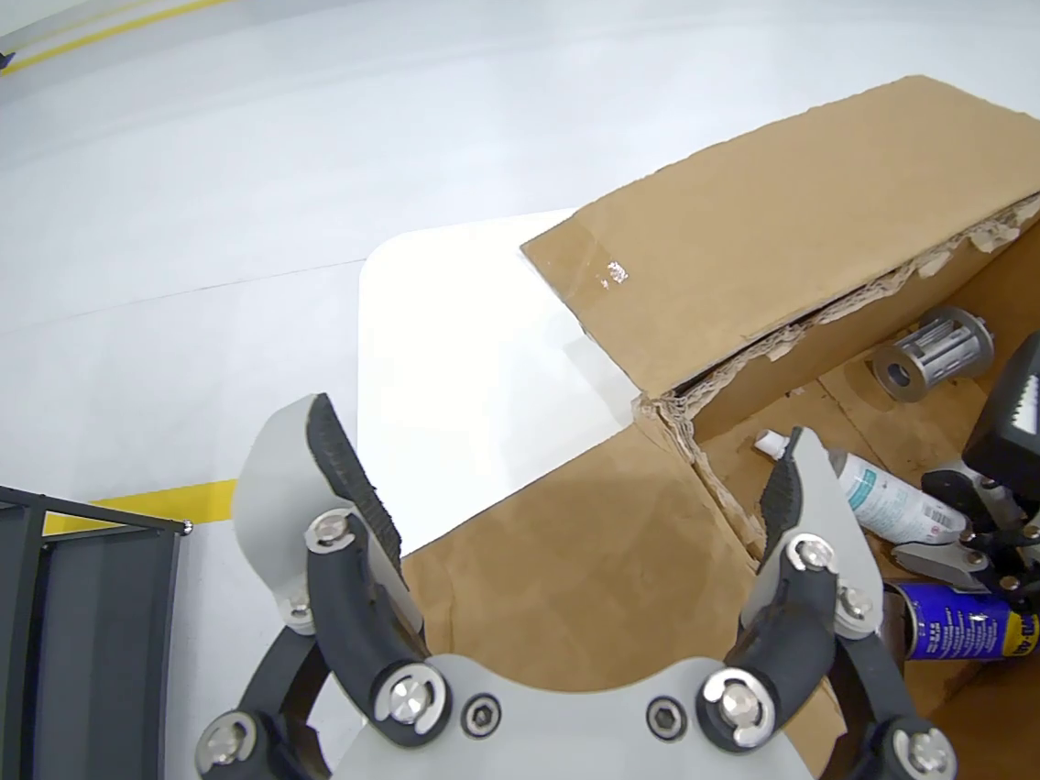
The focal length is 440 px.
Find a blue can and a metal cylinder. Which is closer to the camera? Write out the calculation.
Blue can: pixel (946, 624), depth ≈ 23.0 cm
Metal cylinder: pixel (950, 342), depth ≈ 29.1 cm
Comparison: 23.0 < 29.1
Closer: blue can
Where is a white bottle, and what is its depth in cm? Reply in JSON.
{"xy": [890, 507], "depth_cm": 26.8}
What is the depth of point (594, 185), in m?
1.32
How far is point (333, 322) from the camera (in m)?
1.18
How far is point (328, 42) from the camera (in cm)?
162.4
